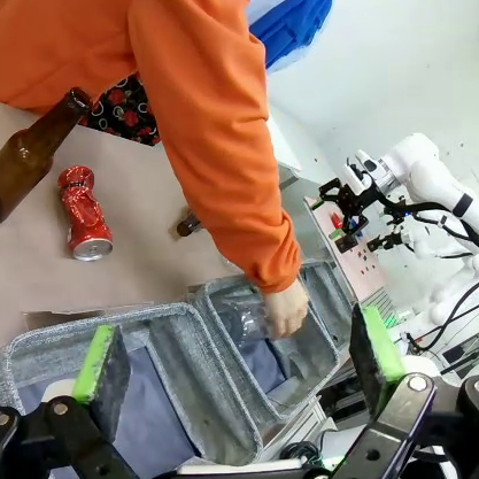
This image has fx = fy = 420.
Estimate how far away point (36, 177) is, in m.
0.387
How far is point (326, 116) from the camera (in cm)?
351.0
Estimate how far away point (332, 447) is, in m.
0.927
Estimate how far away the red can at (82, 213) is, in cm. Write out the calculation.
Physical size ≈ 4.8 cm
Edges: (65, 216), (102, 210)
Size in pixels = sqrt((102 - 65)^2 + (216 - 210)^2) = 37 px
Depth = focal length * physical size / size in pixels = 420 * 4.8 / 37 = 54.5 cm
